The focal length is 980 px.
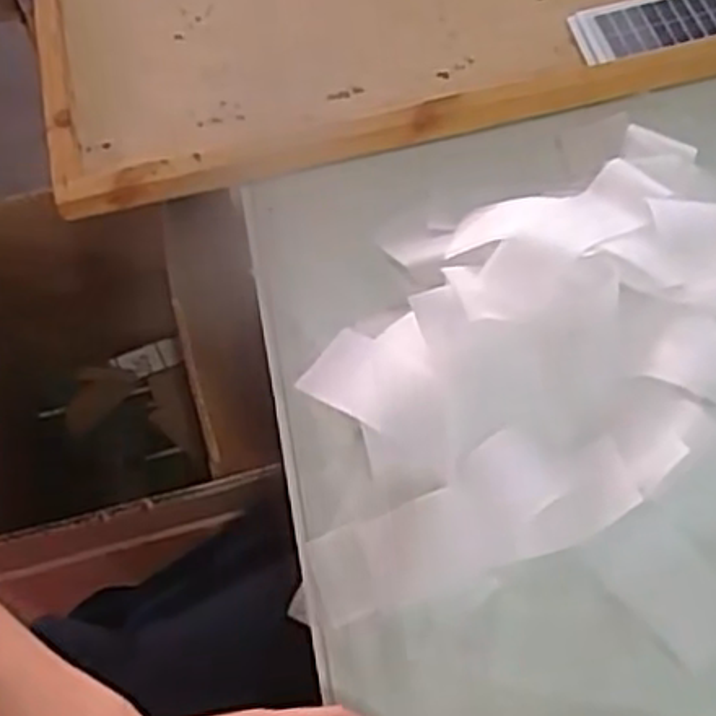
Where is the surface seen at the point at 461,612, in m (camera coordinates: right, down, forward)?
(0.049, 0.114, 0.463)

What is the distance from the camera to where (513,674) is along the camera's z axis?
45.7cm

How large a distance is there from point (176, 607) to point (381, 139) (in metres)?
0.33

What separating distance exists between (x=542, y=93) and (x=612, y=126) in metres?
0.05

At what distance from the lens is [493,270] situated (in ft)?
1.63

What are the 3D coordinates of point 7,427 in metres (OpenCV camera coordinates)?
(-0.368, 0.067, 1.080)

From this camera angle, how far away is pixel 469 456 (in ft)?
1.51

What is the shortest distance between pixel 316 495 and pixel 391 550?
0.158ft

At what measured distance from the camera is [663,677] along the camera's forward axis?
1.475ft

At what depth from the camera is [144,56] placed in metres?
0.61

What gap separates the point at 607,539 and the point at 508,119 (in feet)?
0.85

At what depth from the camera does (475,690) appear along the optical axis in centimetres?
45.8

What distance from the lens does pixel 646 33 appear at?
594mm

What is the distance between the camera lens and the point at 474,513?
45.9 cm

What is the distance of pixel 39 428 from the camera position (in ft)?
3.56

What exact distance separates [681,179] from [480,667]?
281 millimetres

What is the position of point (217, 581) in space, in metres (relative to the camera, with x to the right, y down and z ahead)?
(-0.091, 0.145, 0.681)

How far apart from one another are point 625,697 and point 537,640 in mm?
44
